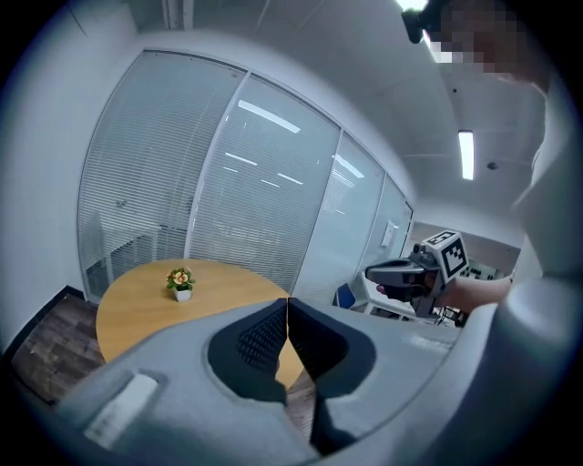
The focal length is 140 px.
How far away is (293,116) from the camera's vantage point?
3.468ft

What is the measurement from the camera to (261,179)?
107.4 centimetres

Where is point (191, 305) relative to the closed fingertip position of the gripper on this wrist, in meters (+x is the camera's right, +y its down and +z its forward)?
(-0.460, 0.283, 0.393)

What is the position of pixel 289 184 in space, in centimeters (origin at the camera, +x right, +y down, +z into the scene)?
(-1.6, -42.7, 119.2)

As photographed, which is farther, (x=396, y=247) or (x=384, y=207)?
(x=396, y=247)

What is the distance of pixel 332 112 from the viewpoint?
1248 millimetres

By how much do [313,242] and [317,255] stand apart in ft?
0.58

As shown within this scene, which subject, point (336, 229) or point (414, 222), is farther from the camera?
point (414, 222)

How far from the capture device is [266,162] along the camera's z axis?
105.9 cm

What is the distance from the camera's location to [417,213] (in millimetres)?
3065

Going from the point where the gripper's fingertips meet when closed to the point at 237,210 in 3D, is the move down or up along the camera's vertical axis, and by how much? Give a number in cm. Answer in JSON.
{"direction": "up", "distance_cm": 22.1}

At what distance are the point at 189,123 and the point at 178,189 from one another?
511mm

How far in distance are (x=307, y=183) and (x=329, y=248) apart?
31.20 inches

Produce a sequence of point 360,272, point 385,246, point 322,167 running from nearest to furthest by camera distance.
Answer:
point 322,167 → point 360,272 → point 385,246

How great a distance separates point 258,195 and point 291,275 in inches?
34.83

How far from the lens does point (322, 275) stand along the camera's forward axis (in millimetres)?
1649

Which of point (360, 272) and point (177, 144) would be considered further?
point (360, 272)

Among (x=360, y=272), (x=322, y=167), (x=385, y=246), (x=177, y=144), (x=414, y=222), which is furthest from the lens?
(x=414, y=222)

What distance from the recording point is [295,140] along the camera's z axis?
44.24 inches

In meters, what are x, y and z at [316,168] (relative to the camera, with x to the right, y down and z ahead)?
(0.255, -0.630, 1.289)

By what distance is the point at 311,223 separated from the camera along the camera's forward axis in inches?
54.88

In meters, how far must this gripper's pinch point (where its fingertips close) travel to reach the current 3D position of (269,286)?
0.92

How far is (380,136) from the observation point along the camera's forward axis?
1737mm

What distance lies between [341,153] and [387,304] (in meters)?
1.67

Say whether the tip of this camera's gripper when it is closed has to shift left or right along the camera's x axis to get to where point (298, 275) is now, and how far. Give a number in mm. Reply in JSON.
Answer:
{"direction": "right", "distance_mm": 73}

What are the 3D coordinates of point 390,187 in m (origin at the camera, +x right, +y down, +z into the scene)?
(1.764, -0.798, 2.071)

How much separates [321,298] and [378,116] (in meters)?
2.88
